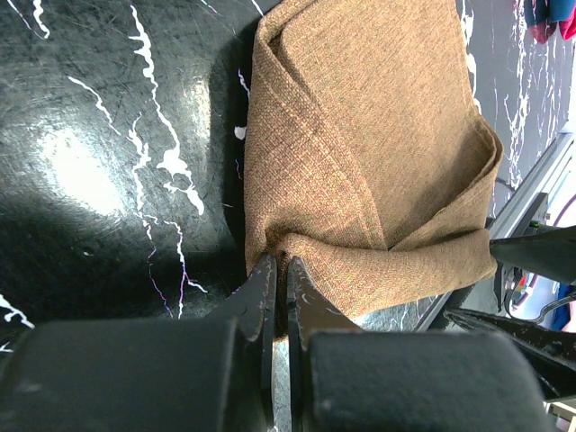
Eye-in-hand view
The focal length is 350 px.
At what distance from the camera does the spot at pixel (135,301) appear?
12.1 cm
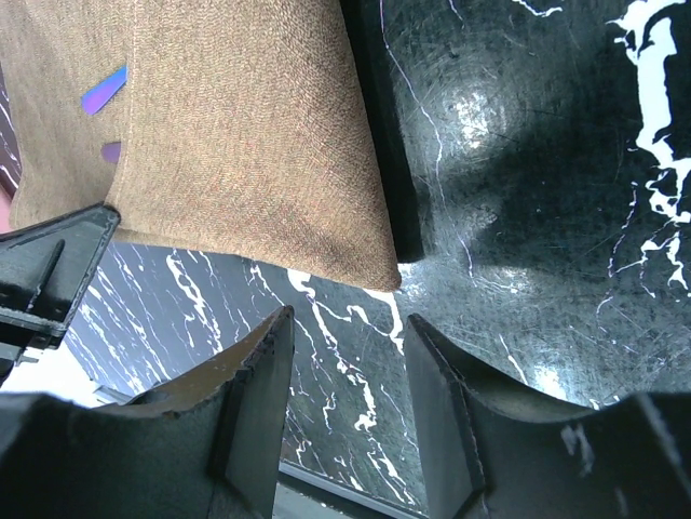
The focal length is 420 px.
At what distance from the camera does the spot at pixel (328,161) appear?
14.6 cm
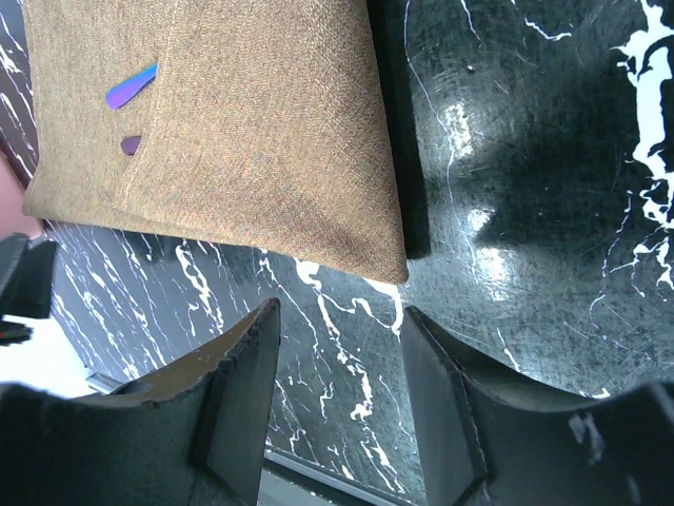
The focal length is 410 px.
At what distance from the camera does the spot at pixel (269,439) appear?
37.4 cm
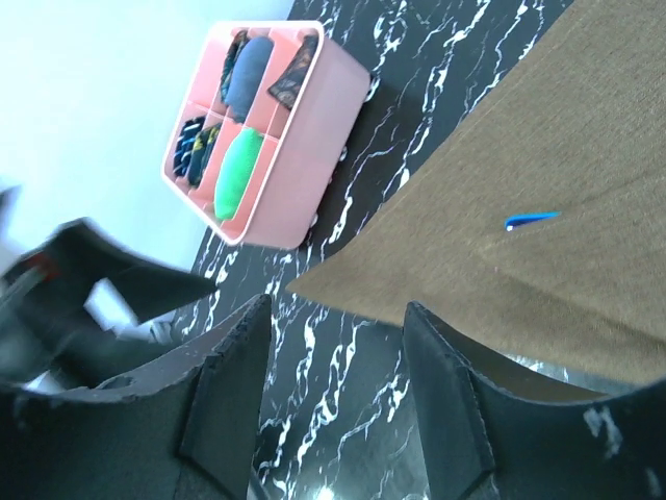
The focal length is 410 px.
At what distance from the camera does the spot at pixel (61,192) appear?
57.5 cm
